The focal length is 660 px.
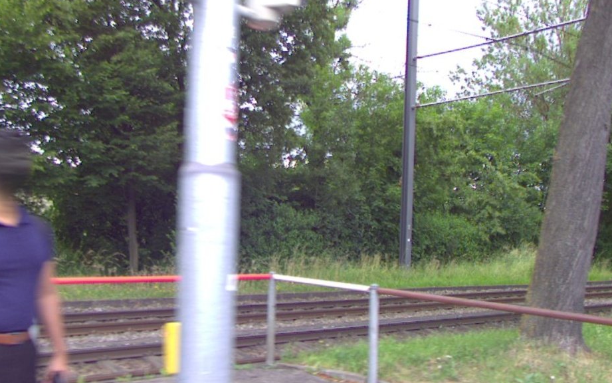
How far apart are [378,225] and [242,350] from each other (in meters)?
16.3

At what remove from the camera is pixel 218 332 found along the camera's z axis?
34.3 ft

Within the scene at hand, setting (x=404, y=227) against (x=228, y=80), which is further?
(x=404, y=227)

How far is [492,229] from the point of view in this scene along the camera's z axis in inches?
1184

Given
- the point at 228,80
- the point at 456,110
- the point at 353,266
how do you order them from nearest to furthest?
the point at 228,80, the point at 353,266, the point at 456,110

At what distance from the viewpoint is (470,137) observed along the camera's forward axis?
107 ft

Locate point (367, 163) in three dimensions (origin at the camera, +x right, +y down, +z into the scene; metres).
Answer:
(2.59, -1.14, 29.70)

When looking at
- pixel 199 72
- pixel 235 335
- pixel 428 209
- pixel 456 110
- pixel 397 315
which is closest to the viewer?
pixel 199 72

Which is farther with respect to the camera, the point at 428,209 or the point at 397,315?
the point at 428,209

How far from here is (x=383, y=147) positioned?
25575mm

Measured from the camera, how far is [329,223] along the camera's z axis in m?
23.9

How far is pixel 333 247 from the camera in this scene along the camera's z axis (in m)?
24.1

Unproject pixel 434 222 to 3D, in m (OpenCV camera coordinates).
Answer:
(5.34, 1.31, 28.89)

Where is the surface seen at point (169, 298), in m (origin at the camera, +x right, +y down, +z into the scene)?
(-2.93, 2.21, 13.81)

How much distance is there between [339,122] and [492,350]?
59.7 ft

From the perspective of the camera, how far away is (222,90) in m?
2.54

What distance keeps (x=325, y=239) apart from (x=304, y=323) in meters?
12.0

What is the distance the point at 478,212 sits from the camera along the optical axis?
30.6 m

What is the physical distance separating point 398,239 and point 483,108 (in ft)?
36.0

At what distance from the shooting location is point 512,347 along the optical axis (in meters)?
6.70

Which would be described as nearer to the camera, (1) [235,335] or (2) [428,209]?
(1) [235,335]

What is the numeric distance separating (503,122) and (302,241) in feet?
62.9

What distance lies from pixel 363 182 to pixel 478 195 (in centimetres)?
614
